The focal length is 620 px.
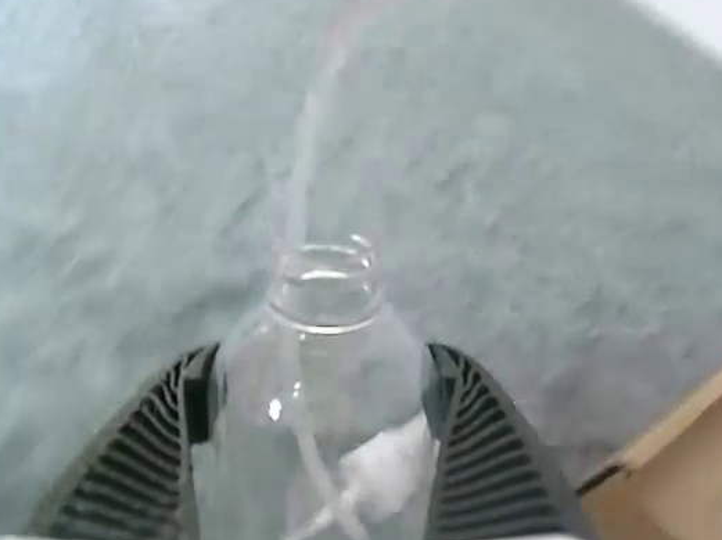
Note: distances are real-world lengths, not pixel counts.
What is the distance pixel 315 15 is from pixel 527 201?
0.16 metres

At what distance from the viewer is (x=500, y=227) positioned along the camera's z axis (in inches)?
11.00

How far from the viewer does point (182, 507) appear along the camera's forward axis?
87 mm

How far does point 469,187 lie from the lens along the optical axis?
289mm

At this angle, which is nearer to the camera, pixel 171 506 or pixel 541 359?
pixel 171 506

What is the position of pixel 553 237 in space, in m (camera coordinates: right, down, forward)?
(0.086, -0.015, 0.281)

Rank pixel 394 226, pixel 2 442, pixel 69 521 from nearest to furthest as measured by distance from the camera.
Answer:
1. pixel 69 521
2. pixel 2 442
3. pixel 394 226

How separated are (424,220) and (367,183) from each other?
0.103 ft

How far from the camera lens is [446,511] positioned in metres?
0.09

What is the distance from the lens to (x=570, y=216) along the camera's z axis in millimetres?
289

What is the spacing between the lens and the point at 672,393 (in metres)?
0.25

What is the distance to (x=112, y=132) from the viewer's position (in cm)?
27.6

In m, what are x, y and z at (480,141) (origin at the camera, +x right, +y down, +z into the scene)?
(0.059, -0.063, 0.307)

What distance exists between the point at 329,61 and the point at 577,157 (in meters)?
0.14

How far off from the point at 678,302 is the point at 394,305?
12.5 cm

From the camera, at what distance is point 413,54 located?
0.34 meters

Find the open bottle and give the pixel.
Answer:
(318, 330)
